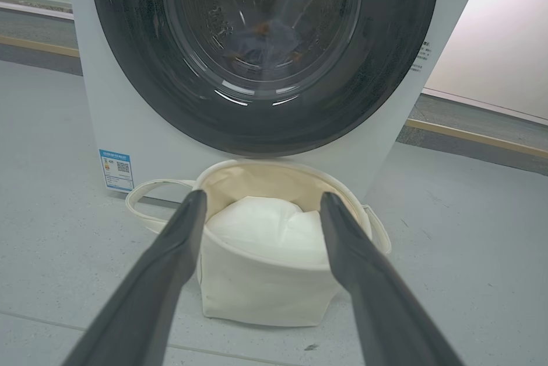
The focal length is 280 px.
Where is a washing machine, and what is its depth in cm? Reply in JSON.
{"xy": [254, 62], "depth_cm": 57.3}
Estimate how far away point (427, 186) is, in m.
0.99
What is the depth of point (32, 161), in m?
0.73
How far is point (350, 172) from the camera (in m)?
0.60
